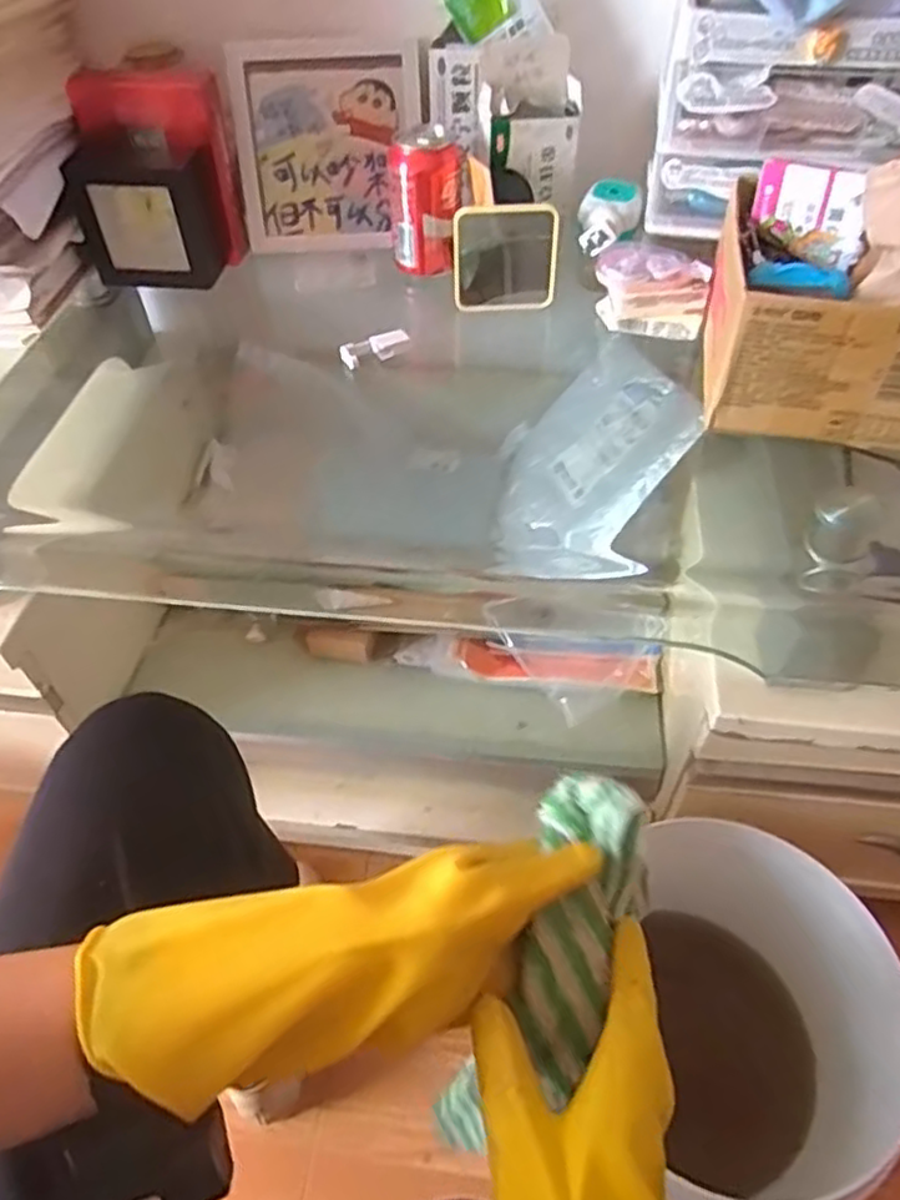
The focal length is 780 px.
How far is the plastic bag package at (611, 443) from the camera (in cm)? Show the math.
Endpoints: (627, 340), (530, 578)
Actual size ~ 27.0 cm
Size in the image = sqrt((627 - 530)**2 + (578 - 340)**2) = 257 px
Depth = focal length * actual size / size in the image = 780 * 27.0 / 257 = 81.9 cm
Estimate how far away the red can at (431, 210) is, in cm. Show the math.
Endpoints: (426, 124), (426, 277)
Actual size ~ 13.7 cm
Size in the image = 277 - 124 = 153 px
Depth = focal length * actual size / size in the image = 780 * 13.7 / 153 = 69.8 cm
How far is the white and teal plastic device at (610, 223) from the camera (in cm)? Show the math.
Endpoints: (596, 182), (596, 257)
Actual size ~ 6.3 cm
Size in the image = 257 - 182 = 75 px
Depth = focal length * actual size / size in the image = 780 * 6.3 / 75 = 65.5 cm
